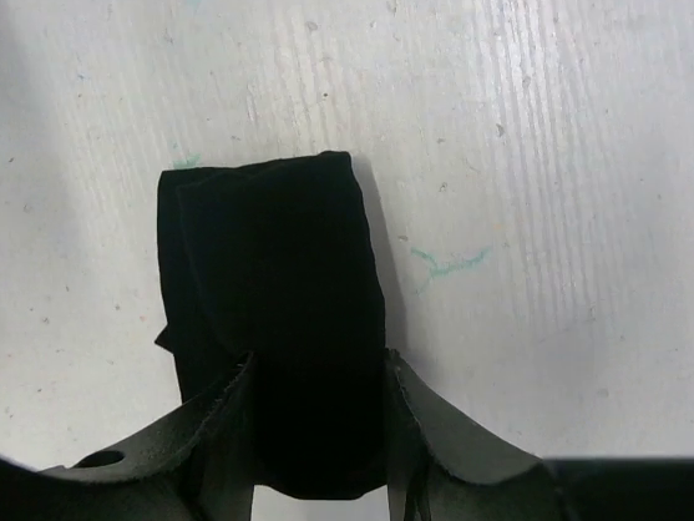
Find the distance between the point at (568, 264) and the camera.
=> Roughly 14.8 cm
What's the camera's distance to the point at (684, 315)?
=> Roughly 14.5 cm
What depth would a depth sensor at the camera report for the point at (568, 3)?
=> Roughly 13.7 cm
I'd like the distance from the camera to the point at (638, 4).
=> Roughly 13.4 cm
